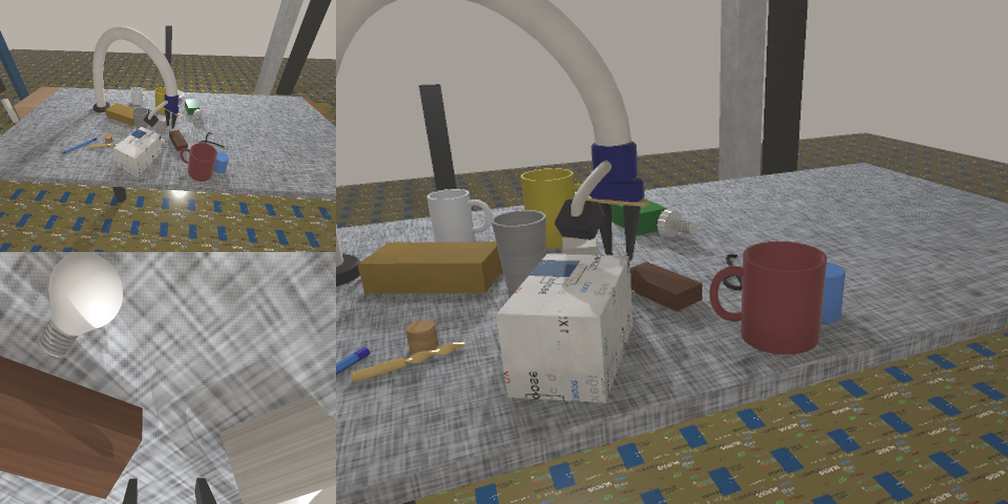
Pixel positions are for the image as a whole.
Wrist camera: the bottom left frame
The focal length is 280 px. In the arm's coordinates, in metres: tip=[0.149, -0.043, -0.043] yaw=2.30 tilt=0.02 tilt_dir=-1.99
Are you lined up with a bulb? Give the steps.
Bulb: pixel (79, 300)
Going straight down, the gripper lands at: (163, 437)
Error right in the picture ≈ -0.030 m
Error up in the picture ≈ 0.083 m
Picture right, in the arm's axes = (cos(yaw), sin(yaw)) = (cos(2.30), sin(2.30)) = (-0.666, 0.746)
Picture up, in the arm's axes = (-sin(yaw), cos(yaw)) = (-0.746, -0.666)
Move = error right × picture right + error up × picture up = -0.030 × (-0.666, 0.746) + 0.083 × (-0.746, -0.666) = (-0.042, -0.078) m
Goal = tip + move = (0.149, -0.043) + (-0.042, -0.078) = (0.107, -0.121) m
Distance to move = √((-0.042)² + (-0.078)²) = 0.089 m
Lined up (within 0.02 m)? 0.089 ≥ 0.02, so no
